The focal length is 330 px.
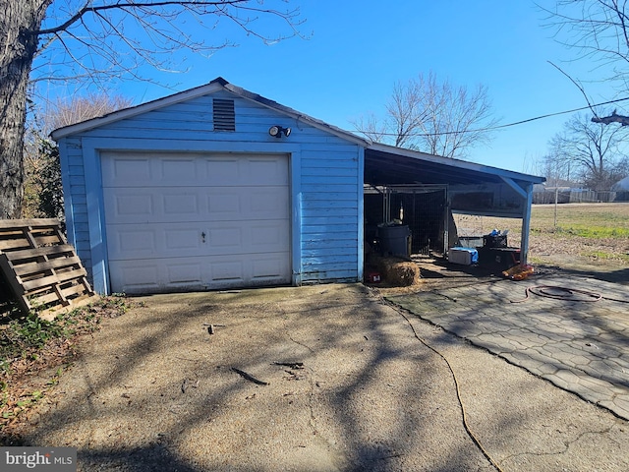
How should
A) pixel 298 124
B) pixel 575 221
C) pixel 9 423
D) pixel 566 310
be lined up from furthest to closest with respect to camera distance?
pixel 575 221
pixel 298 124
pixel 566 310
pixel 9 423

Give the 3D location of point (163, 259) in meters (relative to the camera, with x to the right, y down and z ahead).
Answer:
(-2.48, 0.38, 5.38)

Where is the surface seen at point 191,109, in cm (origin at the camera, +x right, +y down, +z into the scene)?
(-194, -199, 516)

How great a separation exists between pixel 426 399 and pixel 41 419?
2.73m

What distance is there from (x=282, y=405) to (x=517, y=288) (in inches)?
201

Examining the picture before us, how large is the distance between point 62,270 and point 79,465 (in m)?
3.57

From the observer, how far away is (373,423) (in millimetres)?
2229

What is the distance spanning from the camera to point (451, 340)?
11.8ft

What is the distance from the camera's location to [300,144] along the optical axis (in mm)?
5605

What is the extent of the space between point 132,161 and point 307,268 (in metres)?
3.32

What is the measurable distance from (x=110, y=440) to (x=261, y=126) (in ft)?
15.1

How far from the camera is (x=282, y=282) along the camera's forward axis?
19.3 ft

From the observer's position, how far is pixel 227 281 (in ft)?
18.6

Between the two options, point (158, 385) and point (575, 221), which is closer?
point (158, 385)

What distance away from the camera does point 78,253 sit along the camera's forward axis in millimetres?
4984

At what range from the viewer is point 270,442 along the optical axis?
205 cm

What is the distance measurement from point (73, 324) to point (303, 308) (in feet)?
9.21

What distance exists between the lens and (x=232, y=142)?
5.35 metres

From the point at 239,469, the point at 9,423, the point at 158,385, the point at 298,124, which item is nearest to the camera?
the point at 239,469

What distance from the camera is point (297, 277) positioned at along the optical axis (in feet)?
19.0

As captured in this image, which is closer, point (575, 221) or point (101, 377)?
point (101, 377)

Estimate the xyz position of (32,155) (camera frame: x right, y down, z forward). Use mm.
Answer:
(-8126, -2312, 9445)

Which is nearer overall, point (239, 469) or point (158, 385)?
point (239, 469)
